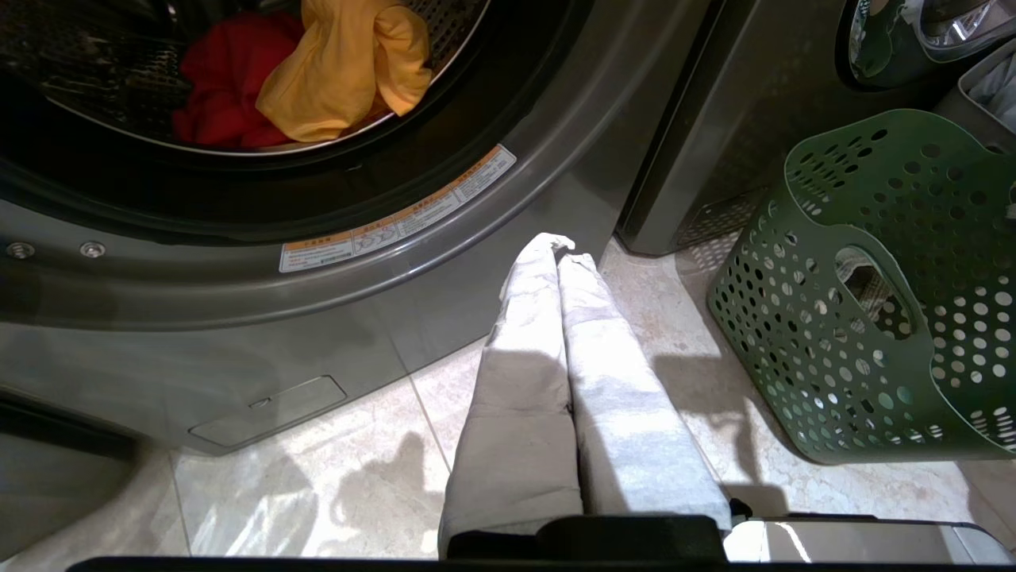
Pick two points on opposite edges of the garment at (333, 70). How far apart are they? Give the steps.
Physical size ≈ 12.8 cm
Opposite edges: (275, 70), (429, 70)
Apparent size = 429 - 275 = 154 px
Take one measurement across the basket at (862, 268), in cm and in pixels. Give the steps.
Physical size ≈ 38.7 cm
Opposite edges: (862, 121), (862, 461)
Apparent size = 461 - 121 = 340 px
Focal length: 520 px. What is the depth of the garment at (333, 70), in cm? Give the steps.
Distance = focal length · physical size / apparent size = 520 · 12.8 / 154 = 43.2 cm
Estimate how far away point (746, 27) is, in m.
0.44
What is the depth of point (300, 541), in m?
0.63
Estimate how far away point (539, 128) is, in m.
0.46
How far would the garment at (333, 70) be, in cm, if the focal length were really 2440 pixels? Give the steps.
Distance = focal length · physical size / apparent size = 2440 · 12.8 / 154 = 202.8 cm
